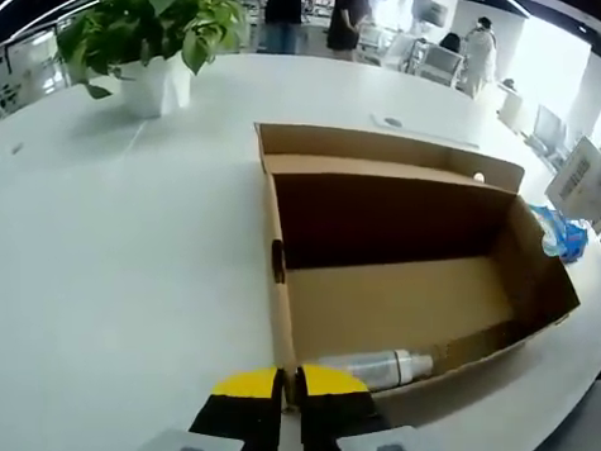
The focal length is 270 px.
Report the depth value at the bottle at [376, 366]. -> 16.0 cm
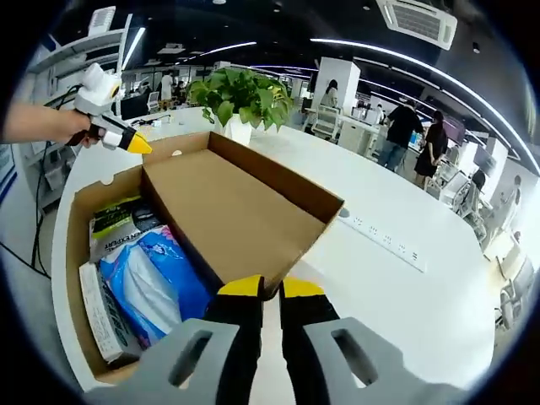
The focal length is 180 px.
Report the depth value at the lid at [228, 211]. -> 20.4 cm
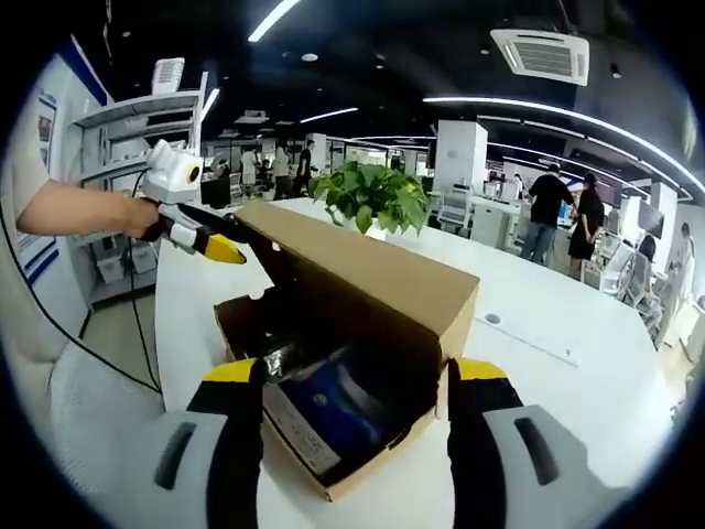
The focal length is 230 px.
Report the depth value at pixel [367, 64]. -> 259.8 cm
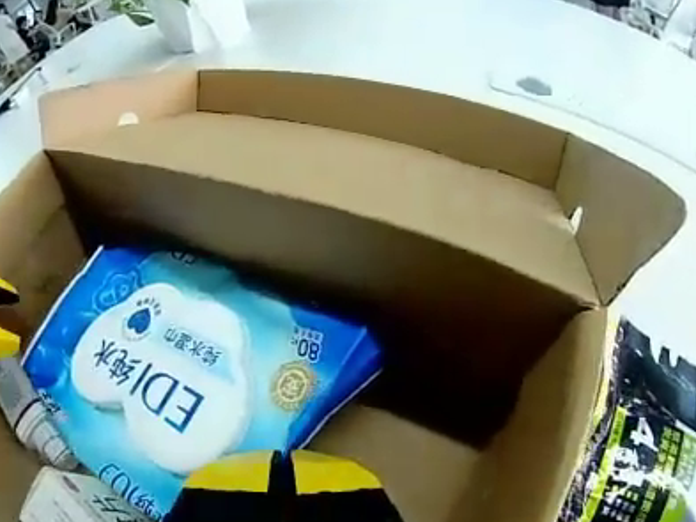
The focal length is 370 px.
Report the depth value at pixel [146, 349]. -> 14.0 cm
